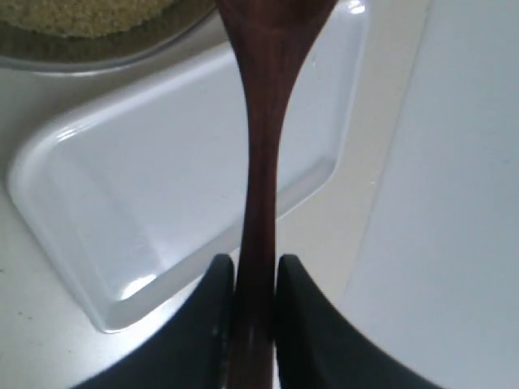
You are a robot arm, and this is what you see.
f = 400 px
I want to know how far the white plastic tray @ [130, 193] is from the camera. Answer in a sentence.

The white plastic tray @ [130, 193] appears at a camera distance of 0.245 metres.

